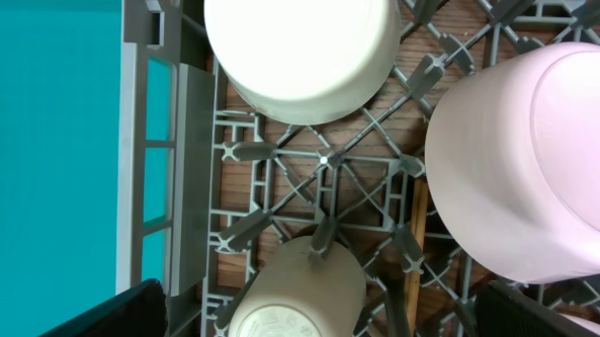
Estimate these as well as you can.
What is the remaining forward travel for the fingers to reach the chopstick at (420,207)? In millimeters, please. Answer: 132mm in the pointing direction.
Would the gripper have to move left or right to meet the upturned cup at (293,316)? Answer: Pretty sure it's left.
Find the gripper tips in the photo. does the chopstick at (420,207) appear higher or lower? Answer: The chopstick at (420,207) is higher in the photo.
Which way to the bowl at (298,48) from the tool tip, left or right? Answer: left
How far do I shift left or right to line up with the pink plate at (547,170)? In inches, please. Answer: Just about 3.5in right.
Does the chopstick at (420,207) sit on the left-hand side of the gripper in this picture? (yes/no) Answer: No
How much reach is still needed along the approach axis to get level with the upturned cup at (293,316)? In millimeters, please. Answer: The upturned cup at (293,316): 43mm.
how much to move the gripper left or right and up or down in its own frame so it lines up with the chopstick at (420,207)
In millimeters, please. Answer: The gripper should go 70mm right and 45mm down.
